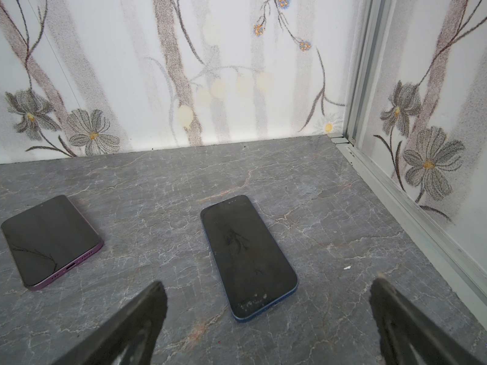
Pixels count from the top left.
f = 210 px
Which thirds line could the purple-edged phone near (49, 240) reach without crossing the centre of the frame: left or right?
Answer:
left
For a grab at the centre of this view, which way would the grab be too far relative to the purple-edged phone near (49, 240), left or right?
Answer:
right
